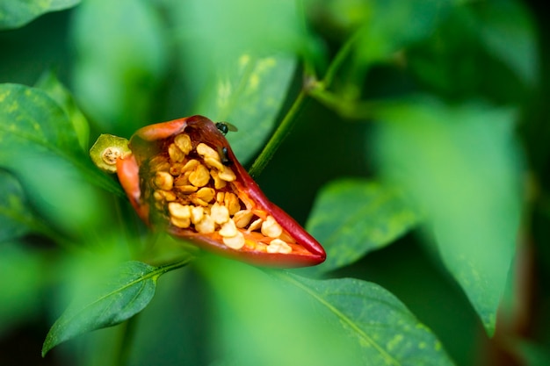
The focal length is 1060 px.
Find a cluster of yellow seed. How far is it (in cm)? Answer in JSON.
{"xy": [210, 198], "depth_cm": 19.1}
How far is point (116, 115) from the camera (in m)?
0.230
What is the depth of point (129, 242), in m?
0.219
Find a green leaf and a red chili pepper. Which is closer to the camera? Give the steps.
Green leaf: at (459, 187), depth ≈ 24.5 cm
Red chili pepper: at (208, 195), depth ≈ 19.1 cm
Depths: 19.1 < 24.5
Answer: red chili pepper
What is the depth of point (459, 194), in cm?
24.3
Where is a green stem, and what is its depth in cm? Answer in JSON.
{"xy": [300, 104], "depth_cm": 21.3}
